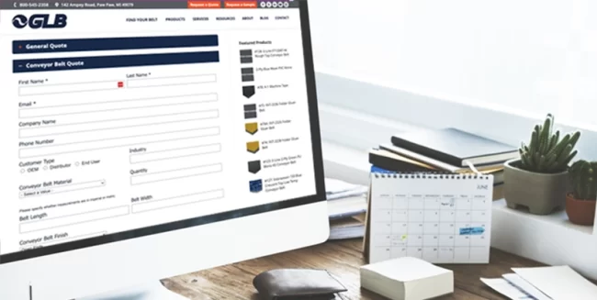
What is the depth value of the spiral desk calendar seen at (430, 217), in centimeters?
212.5 cm
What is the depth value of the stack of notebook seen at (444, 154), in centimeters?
227.6 cm
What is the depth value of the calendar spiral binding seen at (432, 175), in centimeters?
212.3 cm
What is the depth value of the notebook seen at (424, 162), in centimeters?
228.3 cm
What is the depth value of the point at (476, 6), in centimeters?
247.8 cm
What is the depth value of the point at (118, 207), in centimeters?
174.6 cm
